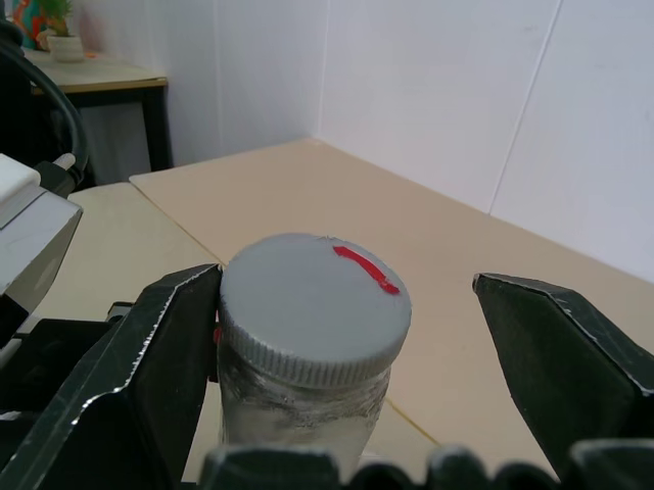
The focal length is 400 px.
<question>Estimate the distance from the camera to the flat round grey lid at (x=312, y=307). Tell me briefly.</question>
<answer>Looks like 0.081 m.</answer>
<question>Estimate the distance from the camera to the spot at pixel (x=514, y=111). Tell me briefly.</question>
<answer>Looks like 0.599 m.</answer>
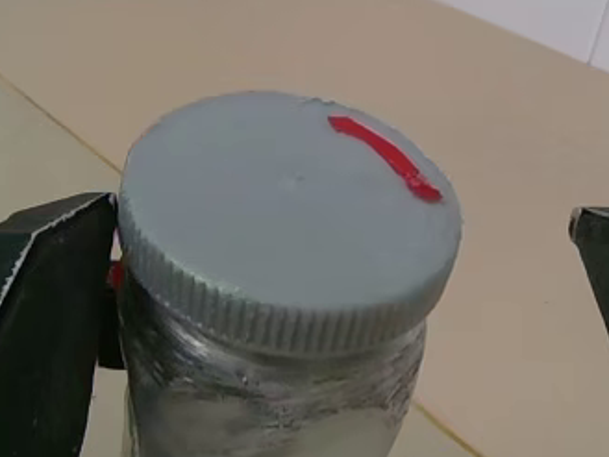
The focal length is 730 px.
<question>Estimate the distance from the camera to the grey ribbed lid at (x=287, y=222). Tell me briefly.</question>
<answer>Looks like 0.083 m.</answer>
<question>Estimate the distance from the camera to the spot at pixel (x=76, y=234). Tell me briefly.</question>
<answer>Looks like 0.079 m.</answer>
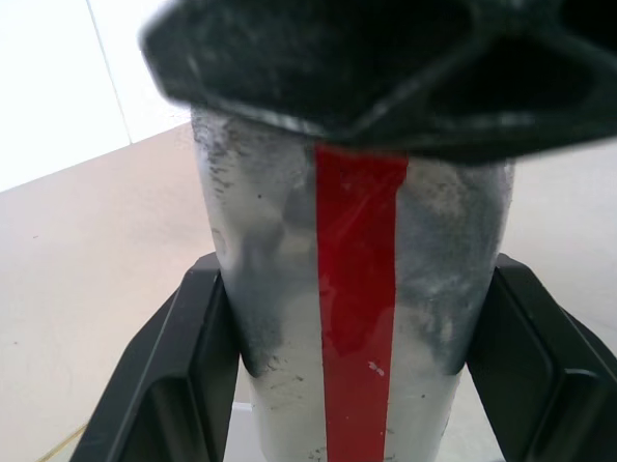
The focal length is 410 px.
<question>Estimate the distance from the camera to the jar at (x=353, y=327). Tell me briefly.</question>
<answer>Looks like 0.066 m.</answer>
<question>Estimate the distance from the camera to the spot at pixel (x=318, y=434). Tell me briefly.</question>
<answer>Looks like 0.083 m.</answer>
